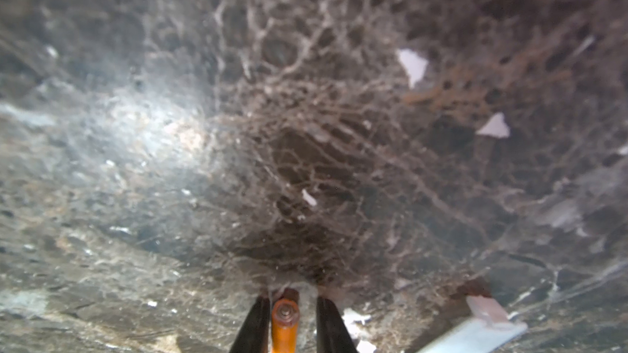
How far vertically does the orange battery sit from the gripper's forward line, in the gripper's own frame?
0.004 metres up.

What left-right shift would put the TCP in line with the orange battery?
0.001 metres left.

